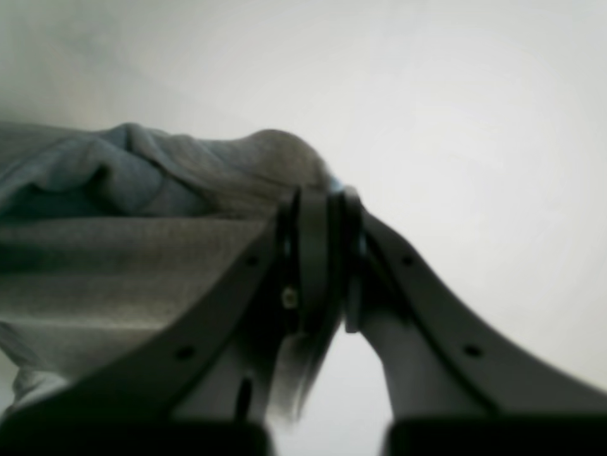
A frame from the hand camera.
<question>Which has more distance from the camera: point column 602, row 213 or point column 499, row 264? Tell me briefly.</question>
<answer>Point column 499, row 264, I'd say.</answer>
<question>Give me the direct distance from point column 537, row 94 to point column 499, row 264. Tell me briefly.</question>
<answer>10.7 inches</answer>
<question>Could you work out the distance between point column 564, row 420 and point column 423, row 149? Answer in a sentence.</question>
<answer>The distance is about 18.4 inches.</answer>
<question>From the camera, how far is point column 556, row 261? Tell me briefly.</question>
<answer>Roughly 20.6 inches from the viewpoint.</answer>
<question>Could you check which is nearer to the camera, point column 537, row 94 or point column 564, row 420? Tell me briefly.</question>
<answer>Point column 564, row 420, by the look of it.</answer>
